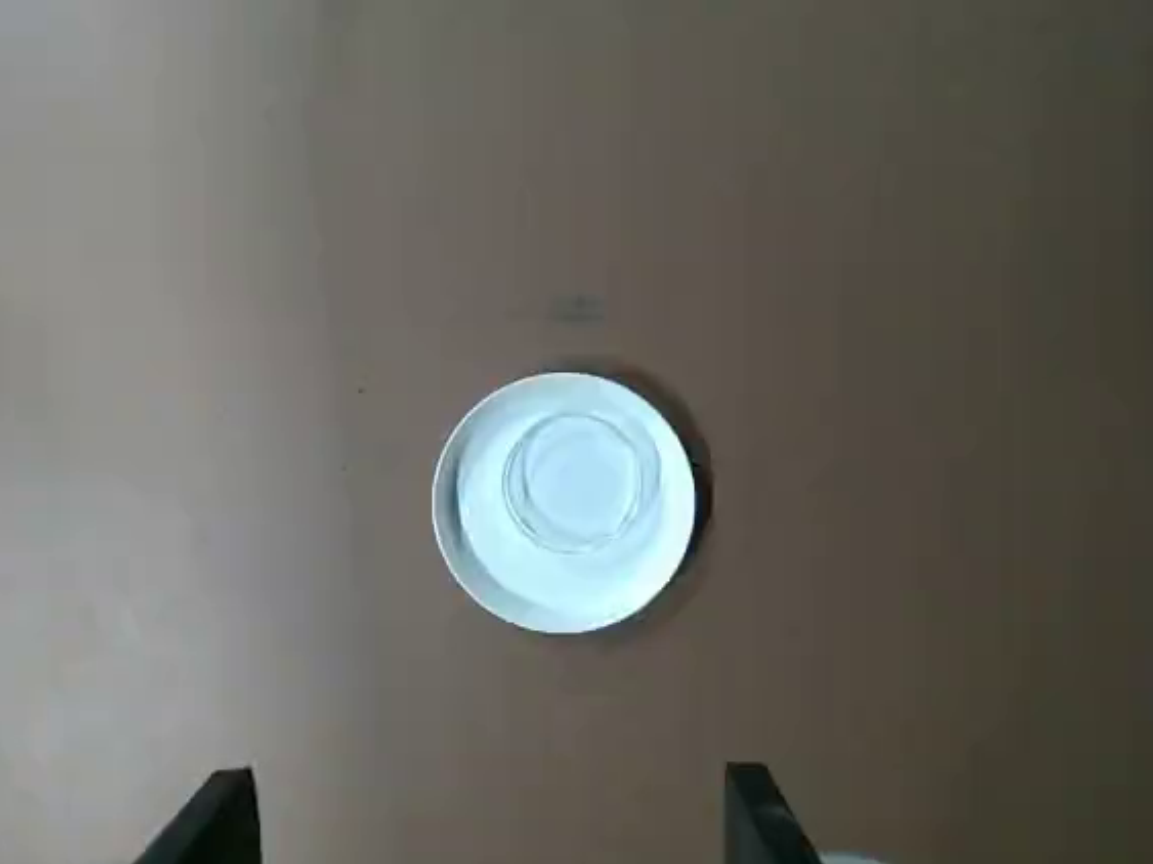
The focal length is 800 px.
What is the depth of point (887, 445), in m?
0.567
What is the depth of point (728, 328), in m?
0.558
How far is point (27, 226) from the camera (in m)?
0.550
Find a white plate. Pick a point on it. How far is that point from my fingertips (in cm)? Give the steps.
Where the fingertips would meet: at (497, 772), depth ≈ 15.6 cm
White plate: at (564, 480), depth ≈ 57.0 cm
Forward = object depth - fingertip depth = 57.0 - 15.6 = 41.4 cm
Right of the fingertips ≈ 2.5 cm
Down from the fingertips ≈ -6.5 cm
Total distance = sqrt(forward^2 + right^2 + down^2) = sqrt(41.4^2 + 2.5^2 + (-6.5)^2) = 42.0 cm
